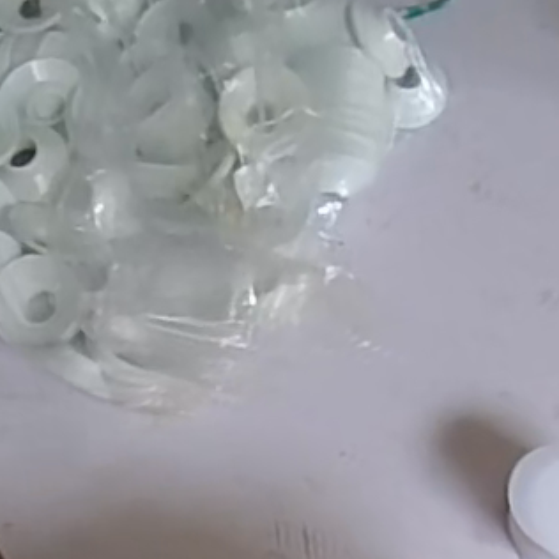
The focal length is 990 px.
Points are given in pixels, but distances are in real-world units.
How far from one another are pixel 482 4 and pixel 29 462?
0.463m

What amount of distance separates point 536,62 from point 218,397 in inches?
13.48

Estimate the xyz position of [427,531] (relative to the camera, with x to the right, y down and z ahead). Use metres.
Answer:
(0.088, 0.151, 0.594)

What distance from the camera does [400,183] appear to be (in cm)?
68.9

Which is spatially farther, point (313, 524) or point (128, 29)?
point (128, 29)

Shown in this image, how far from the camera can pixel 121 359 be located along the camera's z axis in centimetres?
59.3

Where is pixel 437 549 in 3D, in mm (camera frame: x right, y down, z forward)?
(94, 161, 591)

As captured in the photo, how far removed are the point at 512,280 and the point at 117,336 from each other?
26.6 cm

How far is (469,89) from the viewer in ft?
2.377

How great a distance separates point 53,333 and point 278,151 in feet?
0.569

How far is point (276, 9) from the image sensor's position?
0.638 m

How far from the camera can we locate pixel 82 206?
60.9 centimetres

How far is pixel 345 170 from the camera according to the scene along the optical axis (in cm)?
63.7

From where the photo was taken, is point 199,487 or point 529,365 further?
point 529,365

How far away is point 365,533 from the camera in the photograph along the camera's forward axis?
0.590 m

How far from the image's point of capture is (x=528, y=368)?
2.148 feet

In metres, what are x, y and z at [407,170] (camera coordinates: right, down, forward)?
(0.087, -0.073, 0.692)

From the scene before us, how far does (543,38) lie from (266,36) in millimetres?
229

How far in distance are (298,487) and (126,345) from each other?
0.441 feet

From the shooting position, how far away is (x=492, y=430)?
625mm
